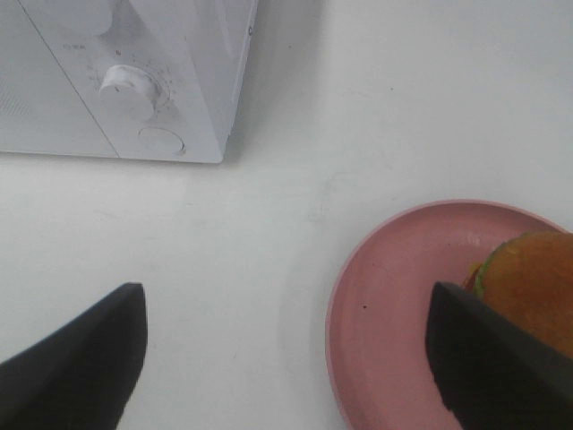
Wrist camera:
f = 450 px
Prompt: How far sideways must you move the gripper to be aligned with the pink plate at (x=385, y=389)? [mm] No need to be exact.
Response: Right 69 mm

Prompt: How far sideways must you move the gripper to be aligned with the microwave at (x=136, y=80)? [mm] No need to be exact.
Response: Left 94 mm

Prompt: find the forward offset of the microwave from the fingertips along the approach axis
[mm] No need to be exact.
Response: 202 mm

